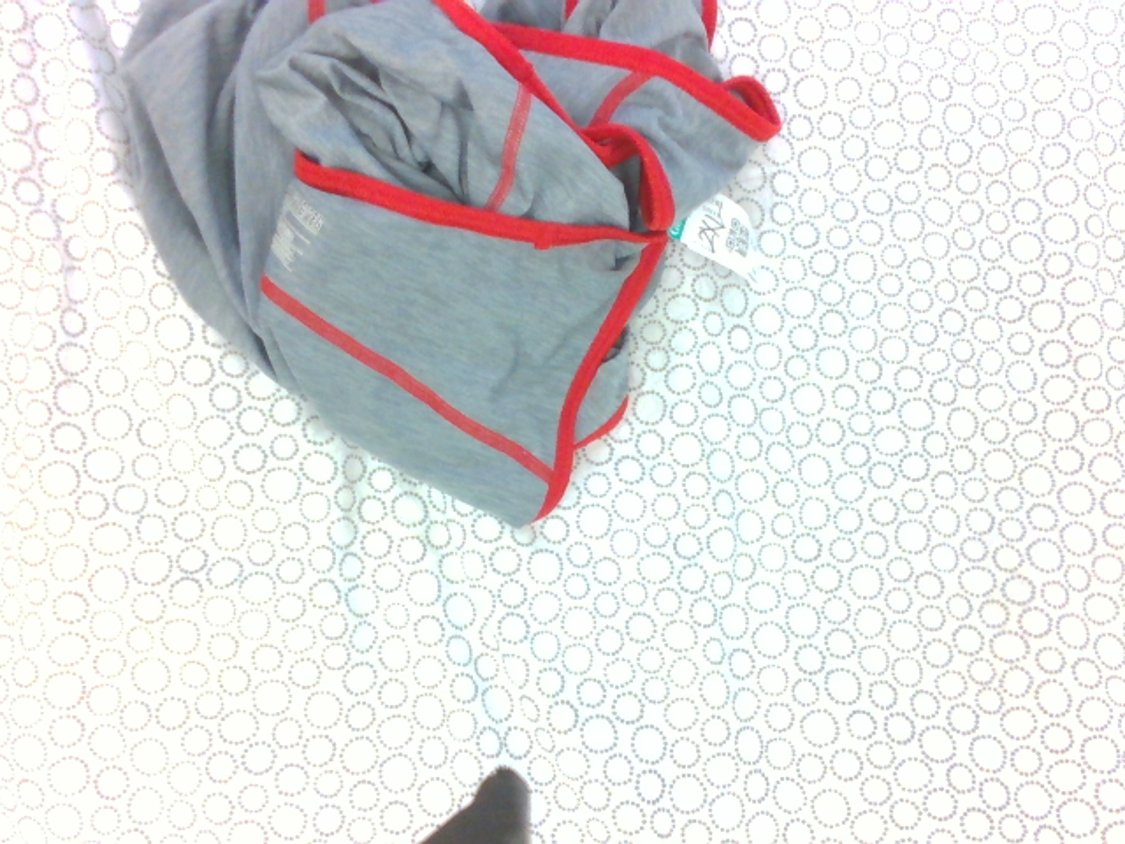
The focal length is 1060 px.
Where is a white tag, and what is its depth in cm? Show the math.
Location: (723, 238)
Edges: (712, 260), (741, 207)
Apparent span = √((741 − 712)² + (260 − 207)²) = 60 px
True span ≈ 3.1 cm
Depth = focal length × true span ÷ apparent span = 1060 × 3.1 ÷ 60 = 54.8 cm
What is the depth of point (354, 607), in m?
0.509
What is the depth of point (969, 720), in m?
0.525
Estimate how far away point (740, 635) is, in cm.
52.2
